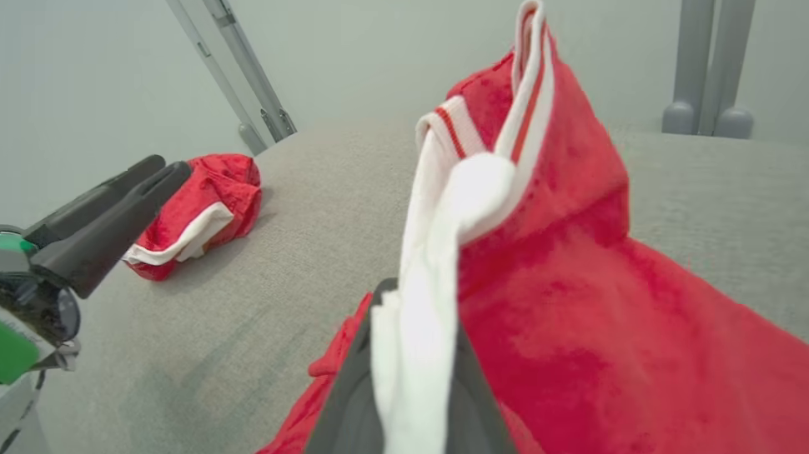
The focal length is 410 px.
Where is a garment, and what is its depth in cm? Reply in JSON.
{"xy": [207, 217], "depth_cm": 37.8}
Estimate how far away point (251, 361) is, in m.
0.28
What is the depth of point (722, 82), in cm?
52.3
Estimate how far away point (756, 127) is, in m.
0.53
